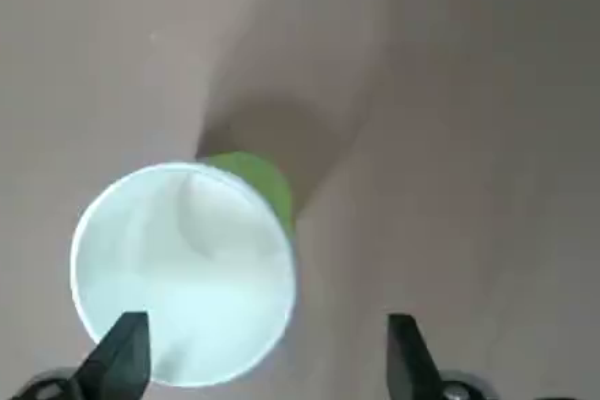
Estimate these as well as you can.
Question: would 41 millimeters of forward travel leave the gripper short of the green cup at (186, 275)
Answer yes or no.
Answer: yes

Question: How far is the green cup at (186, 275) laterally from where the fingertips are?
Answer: left by 4.2 centimeters

